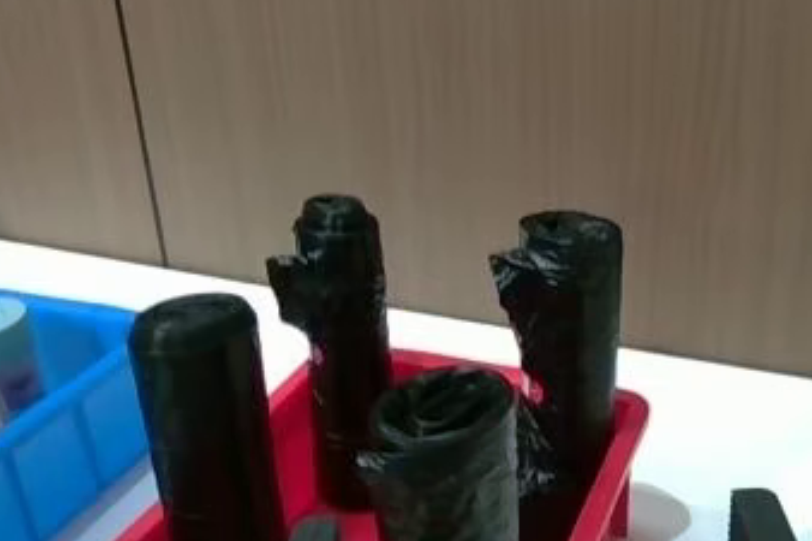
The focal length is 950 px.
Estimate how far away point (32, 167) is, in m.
0.783
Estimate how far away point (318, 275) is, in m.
0.433
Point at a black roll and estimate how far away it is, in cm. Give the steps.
Position in the image: (195, 357)
Edge pixels: (153, 471), (270, 454)
Span in pixels = sqrt((270 - 153)^2 + (471 - 454)^2) = 118 px
Physical span ≈ 4.2 cm
Depth = focal length * physical span / span in pixels = 950 * 4.2 / 118 = 33.8 cm
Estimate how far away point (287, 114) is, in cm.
67.0
